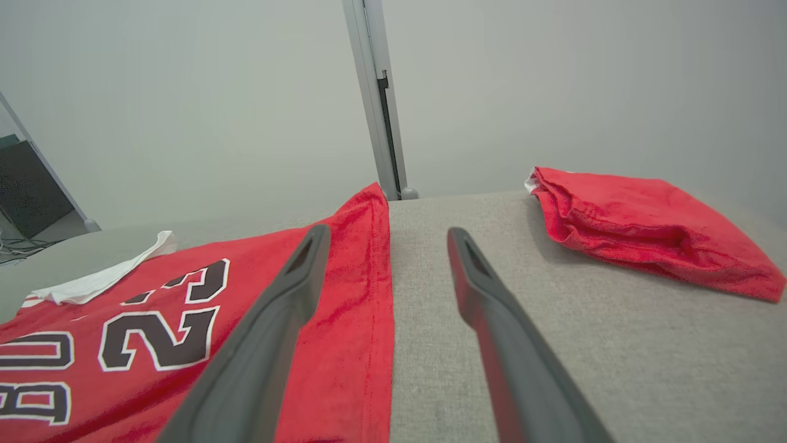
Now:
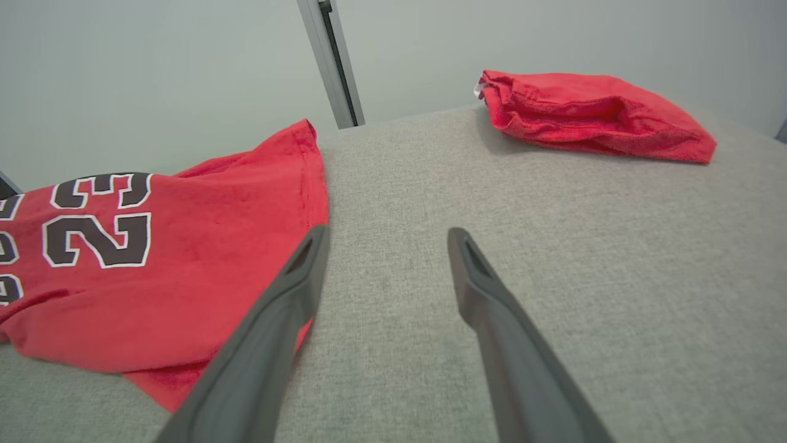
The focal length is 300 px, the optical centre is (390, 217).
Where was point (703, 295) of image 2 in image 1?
out of view
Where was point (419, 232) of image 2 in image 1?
[472, 349]
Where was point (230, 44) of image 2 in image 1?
[294, 109]
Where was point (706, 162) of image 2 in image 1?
[775, 301]
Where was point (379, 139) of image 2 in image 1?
[428, 225]
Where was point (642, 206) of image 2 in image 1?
[708, 349]
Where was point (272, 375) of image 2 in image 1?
on the gripper
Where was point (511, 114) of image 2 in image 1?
[569, 228]
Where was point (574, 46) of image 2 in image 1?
[622, 130]
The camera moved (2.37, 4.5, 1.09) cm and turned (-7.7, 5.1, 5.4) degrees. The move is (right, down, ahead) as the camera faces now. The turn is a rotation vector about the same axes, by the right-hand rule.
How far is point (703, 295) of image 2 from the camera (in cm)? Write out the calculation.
Same point in image 1: out of view, so can't triangulate
Depth ≈ 13.5 cm
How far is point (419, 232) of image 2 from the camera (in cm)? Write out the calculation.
Same point in image 1: (472, 349)
Lens distortion: small
Without the rotation = (472, 349) rotated by (7.7, -5.1, -5.4) degrees = (450, 295)
Parallax in y = 295 - 232 = 63 px
Pixels from centre = 295 - 217 = 78 px
Depth = (focal length × move down - pixels from centre × move ahead) / parallax = (300 × 4.5 - 78 × 1.09) / 63 = (1350 - 85.02) / 63 = 1264.98 / 63 = 20.1 cm
